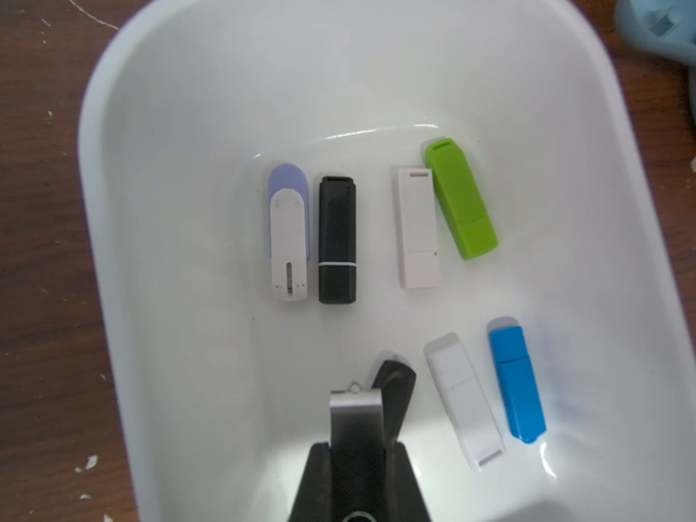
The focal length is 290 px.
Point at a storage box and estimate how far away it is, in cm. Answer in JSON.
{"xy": [93, 150], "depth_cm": 6.7}
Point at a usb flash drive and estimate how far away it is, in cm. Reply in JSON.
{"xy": [355, 416], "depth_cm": 8.4}
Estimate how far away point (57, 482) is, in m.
0.12
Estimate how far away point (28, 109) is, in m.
0.13
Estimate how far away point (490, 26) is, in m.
0.11
